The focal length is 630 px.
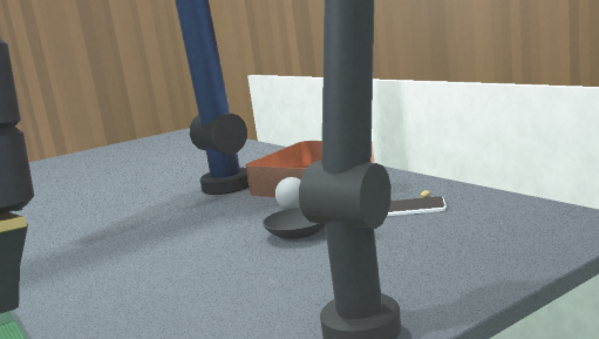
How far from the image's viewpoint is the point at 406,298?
2.780ft

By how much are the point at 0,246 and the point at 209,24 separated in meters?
1.137

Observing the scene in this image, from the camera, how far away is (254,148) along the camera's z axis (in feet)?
6.466

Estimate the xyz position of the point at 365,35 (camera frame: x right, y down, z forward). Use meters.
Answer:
(0.074, -0.149, 0.701)

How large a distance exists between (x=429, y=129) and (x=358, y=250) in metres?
1.144

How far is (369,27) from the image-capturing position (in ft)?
2.318

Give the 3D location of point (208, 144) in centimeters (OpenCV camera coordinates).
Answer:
(-21.0, -5.7, 148.7)

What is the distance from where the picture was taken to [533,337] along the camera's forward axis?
1.647 meters

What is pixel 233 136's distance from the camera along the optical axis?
1.488 metres

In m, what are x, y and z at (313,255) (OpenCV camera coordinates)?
(0.024, 0.143, 1.049)

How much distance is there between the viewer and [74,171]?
6.485 ft

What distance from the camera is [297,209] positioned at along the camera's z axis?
1214 millimetres

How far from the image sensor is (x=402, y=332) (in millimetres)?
762

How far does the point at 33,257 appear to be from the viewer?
4.066 feet
